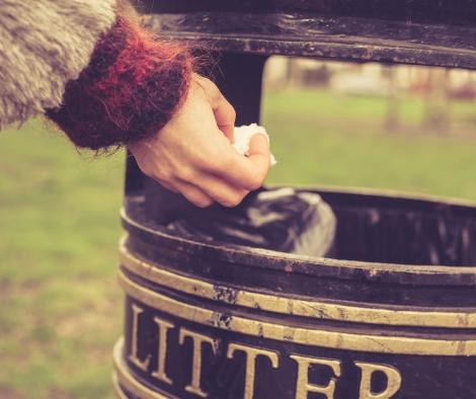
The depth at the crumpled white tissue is 101.3 cm.
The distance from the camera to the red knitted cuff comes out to 91.8 cm.
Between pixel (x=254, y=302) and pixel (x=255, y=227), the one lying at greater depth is pixel (x=255, y=227).
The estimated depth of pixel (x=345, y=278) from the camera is 98.6 cm.
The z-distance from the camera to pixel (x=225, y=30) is 101.8 cm.
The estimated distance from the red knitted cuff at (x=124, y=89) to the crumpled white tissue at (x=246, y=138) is 14.3 cm.
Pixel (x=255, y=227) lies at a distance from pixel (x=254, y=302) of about 23.6 cm.
